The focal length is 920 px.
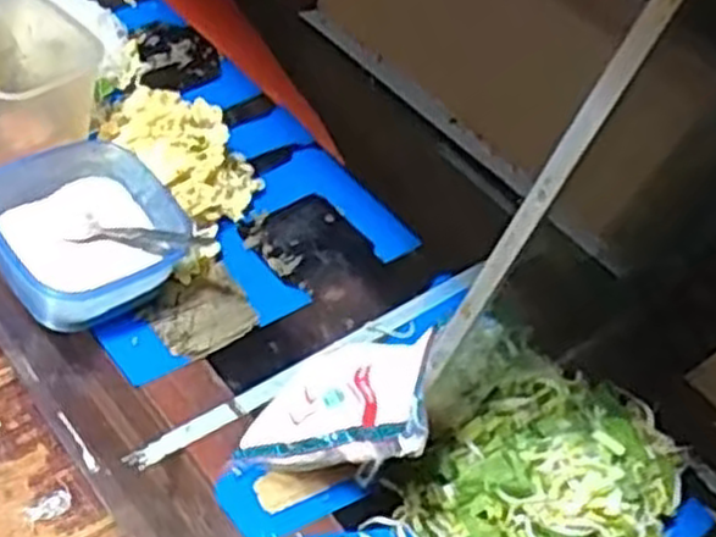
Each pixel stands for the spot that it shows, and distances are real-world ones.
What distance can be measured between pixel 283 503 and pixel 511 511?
12.5 centimetres

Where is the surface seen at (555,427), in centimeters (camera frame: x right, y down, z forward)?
(10.9, 9.4, 58.7)

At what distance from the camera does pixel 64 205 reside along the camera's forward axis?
61.5 centimetres

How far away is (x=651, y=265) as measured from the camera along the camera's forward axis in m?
0.716

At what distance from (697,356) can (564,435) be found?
16.5 centimetres

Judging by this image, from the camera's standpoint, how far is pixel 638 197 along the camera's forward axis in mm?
723

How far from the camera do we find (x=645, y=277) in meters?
0.720

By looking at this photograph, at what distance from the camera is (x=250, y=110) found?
0.783m

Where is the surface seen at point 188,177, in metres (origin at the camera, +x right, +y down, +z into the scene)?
(-0.119, -0.064, 0.640)

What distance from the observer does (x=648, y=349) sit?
71.7 centimetres

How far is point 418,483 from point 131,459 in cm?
17.2

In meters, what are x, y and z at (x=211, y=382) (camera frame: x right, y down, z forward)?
(-0.095, 0.073, 0.588)

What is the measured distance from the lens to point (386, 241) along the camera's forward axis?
2.362ft

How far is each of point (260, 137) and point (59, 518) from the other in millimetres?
343

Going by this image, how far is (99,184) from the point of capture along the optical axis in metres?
0.627

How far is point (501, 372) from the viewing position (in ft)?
2.085
